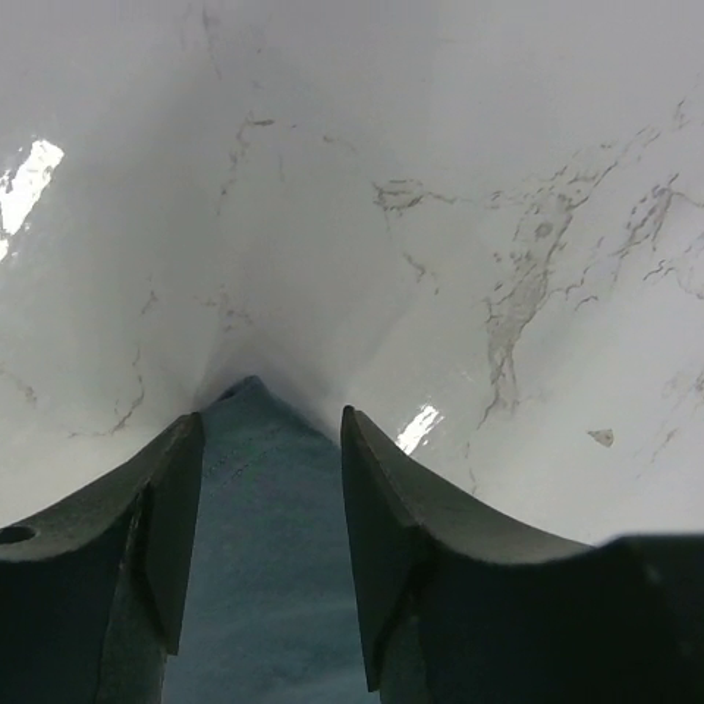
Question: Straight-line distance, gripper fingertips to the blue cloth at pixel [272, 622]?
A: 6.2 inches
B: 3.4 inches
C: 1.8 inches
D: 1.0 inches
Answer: B

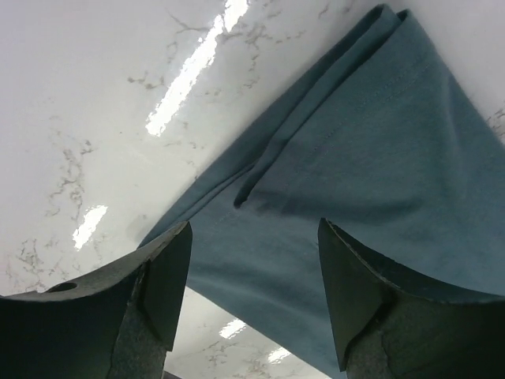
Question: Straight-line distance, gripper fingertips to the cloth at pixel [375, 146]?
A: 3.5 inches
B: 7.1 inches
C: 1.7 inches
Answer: A

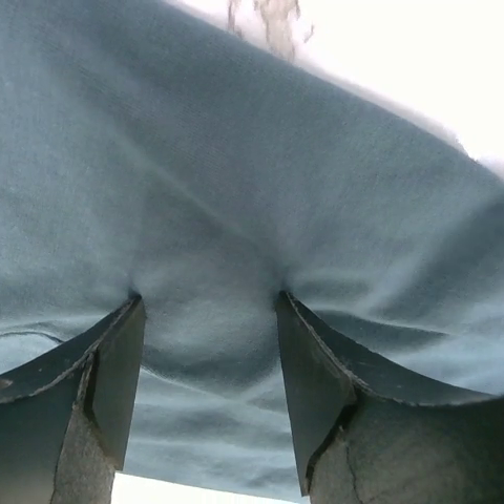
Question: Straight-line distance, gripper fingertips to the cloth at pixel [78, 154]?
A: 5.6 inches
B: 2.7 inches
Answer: B

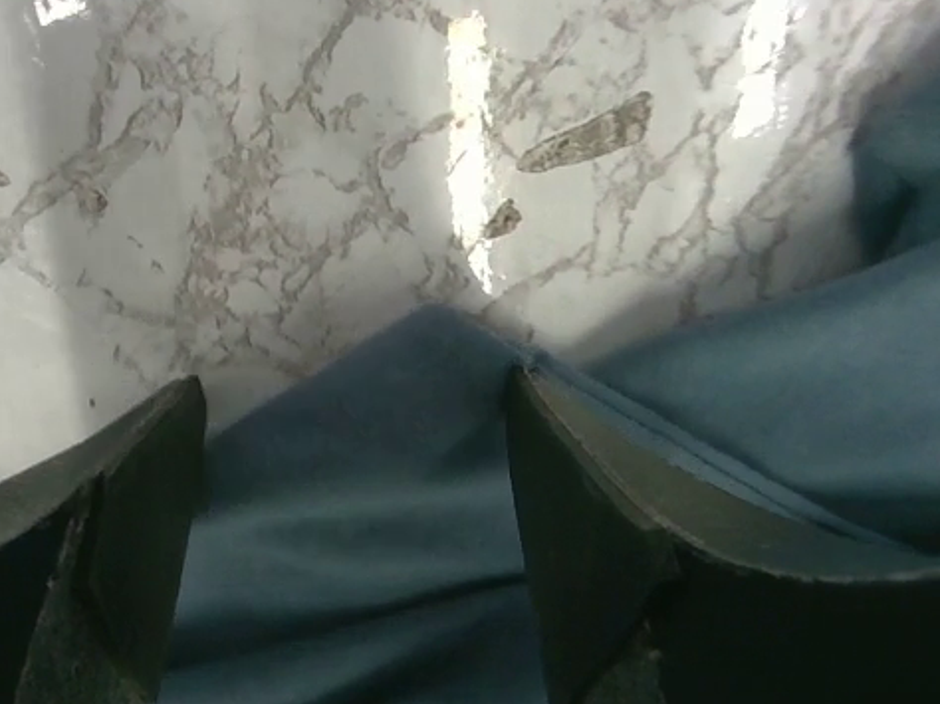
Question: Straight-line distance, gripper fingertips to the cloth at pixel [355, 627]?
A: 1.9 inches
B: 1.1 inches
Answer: A

